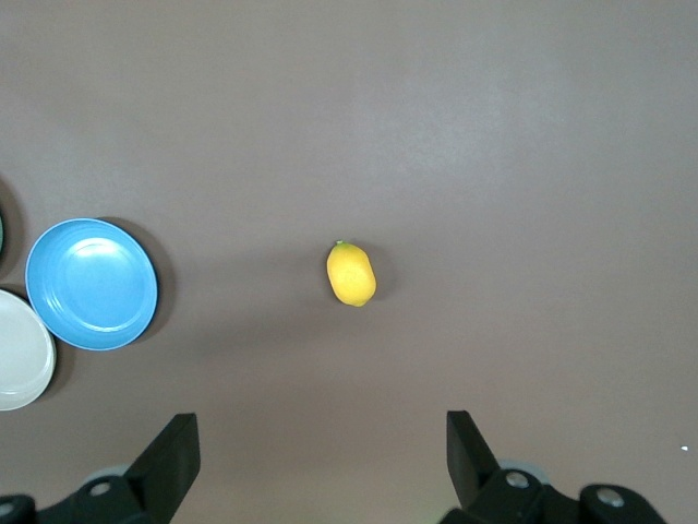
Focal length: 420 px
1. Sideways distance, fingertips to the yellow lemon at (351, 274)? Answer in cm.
right: 1.4 cm
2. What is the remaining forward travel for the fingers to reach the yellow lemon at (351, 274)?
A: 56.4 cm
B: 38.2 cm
B
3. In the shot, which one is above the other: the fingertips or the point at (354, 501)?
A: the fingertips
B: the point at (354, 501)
A
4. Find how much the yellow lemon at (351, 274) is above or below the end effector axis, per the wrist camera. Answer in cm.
up: 0.2 cm
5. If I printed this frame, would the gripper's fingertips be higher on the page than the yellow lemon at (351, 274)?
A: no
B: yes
A
